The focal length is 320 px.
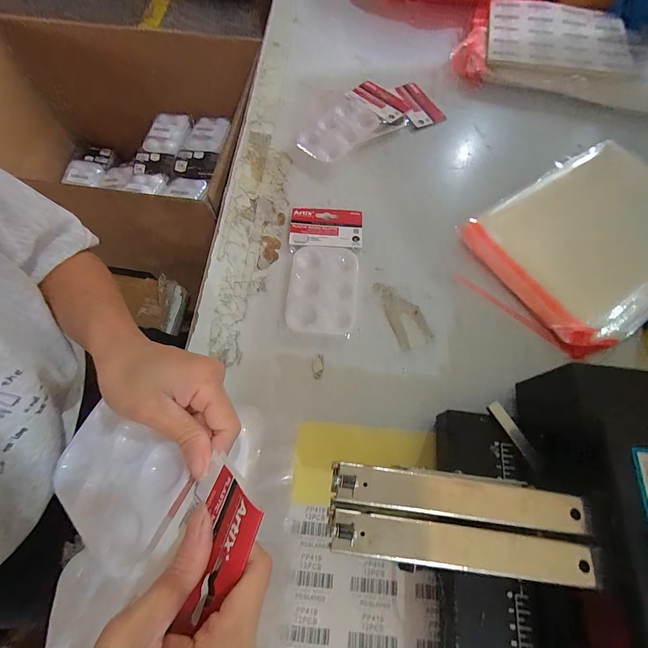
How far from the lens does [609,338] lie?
1.206ft

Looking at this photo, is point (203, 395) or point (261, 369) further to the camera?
point (261, 369)

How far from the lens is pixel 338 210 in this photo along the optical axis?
1.492 feet

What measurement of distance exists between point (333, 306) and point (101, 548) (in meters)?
0.295

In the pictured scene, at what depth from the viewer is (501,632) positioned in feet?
0.804

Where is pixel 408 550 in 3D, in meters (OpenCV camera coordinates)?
(0.057, 0.151, 0.211)

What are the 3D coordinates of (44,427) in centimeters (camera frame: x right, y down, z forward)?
(-22.8, 8.5, 25.8)

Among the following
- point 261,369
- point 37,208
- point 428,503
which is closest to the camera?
point 428,503

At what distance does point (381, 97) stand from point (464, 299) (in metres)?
0.370

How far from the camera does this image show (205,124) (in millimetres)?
744

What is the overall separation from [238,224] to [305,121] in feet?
0.743

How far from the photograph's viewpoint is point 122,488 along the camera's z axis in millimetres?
212

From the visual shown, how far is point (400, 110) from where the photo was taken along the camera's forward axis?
0.514m

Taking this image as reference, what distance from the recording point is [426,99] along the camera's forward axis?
21.09 inches

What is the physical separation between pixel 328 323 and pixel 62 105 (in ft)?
3.287

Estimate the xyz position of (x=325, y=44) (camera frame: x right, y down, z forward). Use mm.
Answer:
(4, -650, 734)

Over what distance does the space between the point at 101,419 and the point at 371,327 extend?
0.937ft

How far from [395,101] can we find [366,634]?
690 mm

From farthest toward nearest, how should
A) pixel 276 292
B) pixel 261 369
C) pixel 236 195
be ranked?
pixel 236 195 → pixel 276 292 → pixel 261 369

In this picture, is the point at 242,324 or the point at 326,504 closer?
the point at 326,504

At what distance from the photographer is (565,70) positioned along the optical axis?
523mm

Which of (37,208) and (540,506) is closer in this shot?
(540,506)

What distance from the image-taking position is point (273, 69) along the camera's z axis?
0.593 m
